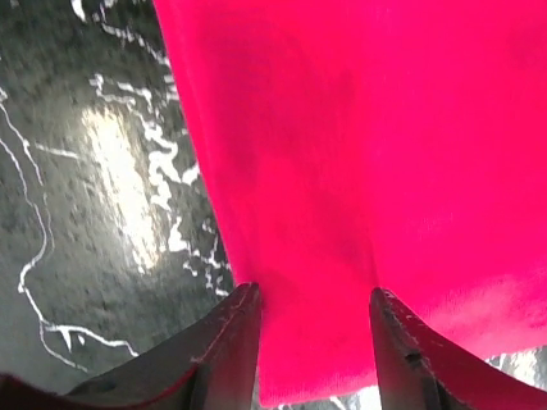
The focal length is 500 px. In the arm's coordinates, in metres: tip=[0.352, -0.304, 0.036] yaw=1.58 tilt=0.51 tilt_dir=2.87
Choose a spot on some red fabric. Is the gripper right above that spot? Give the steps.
Red fabric: pixel (450, 117)
Going straight down, the gripper lands at: (307, 274)
Error right in the image ≈ 0.043 m
Error up in the image ≈ 0.052 m
Image right, in the arm's axes = (cos(yaw), sin(yaw)) = (cos(1.58), sin(1.58)) = (-0.009, 1.000)
Image up, in the arm's axes = (-sin(yaw), cos(yaw)) = (-1.000, -0.009)
Move = error right * image right + error up * image up = 0.043 * (-0.009, 1.000) + 0.052 * (-1.000, -0.009) = (-0.052, 0.043) m
New position = tip + move = (0.352, -0.304) + (-0.052, 0.043) = (0.300, -0.261) m
Length of the move = sqrt((-0.052)^2 + 0.043^2) = 0.067 m
Lined up (within 0.02 m)? 0.067 >= 0.02, so no
